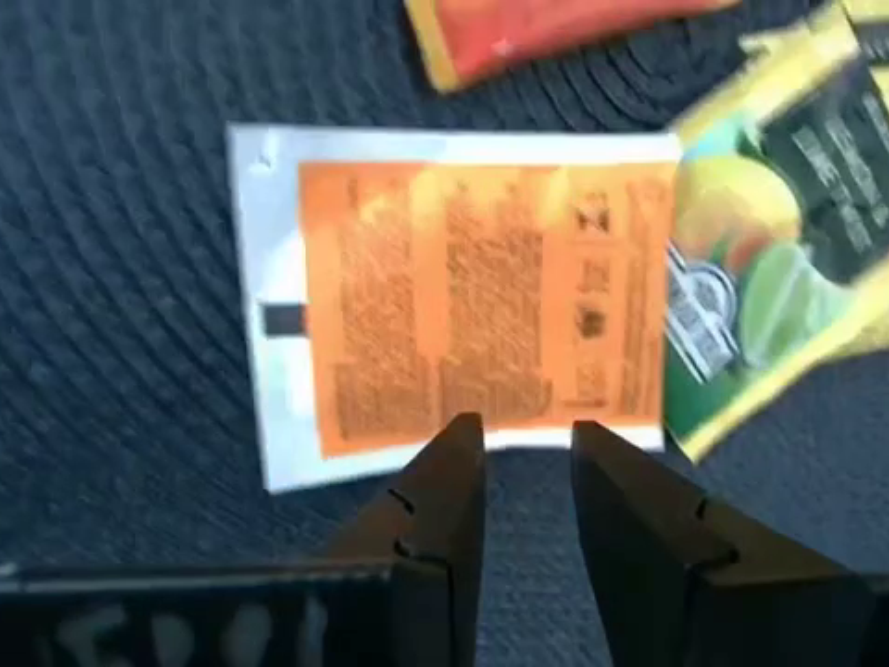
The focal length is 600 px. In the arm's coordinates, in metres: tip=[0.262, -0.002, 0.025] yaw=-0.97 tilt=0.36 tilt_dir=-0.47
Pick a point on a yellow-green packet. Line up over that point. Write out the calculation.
Yellow-green packet: pixel (828, 204)
Spot straight below the gripper: (513, 423)
Offset right in the picture: about 0.068 m
Offset up in the picture: about 0.044 m
Picture right, in the arm's axes = (cos(yaw), sin(yaw)) = (cos(-0.97), sin(-0.97)) = (0.565, -0.825)
Picture up, in the arm's axes = (-sin(yaw), cos(yaw)) = (0.825, 0.565)
Move = offset right * picture right + offset up * picture up = 0.068 * (0.565, -0.825) + 0.044 * (0.825, 0.565) = (0.075, -0.031) m
New position = tip + move = (0.262, -0.002) + (0.075, -0.031) = (0.337, -0.033) m
Distance to move = sqrt(0.075^2 + (-0.031)^2) = 0.081 m
Already lined up (within 0.02 m)? 0.081 >= 0.02, so no
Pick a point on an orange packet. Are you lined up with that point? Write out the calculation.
Orange packet: pixel (467, 306)
Spot straight below the gripper: (513, 423)
Offset right in the picture: about -0.010 m
Offset up in the picture: about 0.025 m
Picture right, in the arm's axes = (cos(yaw), sin(yaw)) = (cos(-0.97), sin(-0.97)) = (0.565, -0.825)
Picture up, in the arm's axes = (-sin(yaw), cos(yaw)) = (0.825, 0.565)
Move = offset right * picture right + offset up * picture up = -0.010 * (0.565, -0.825) + 0.025 * (0.825, 0.565) = (0.015, 0.022) m
New position = tip + move = (0.262, -0.002) + (0.015, 0.022) = (0.277, 0.020) m
Distance to move = sqrt(0.015^2 + 0.022^2) = 0.027 m
Lined up (within 0.02 m)? 0.027 >= 0.02, so no
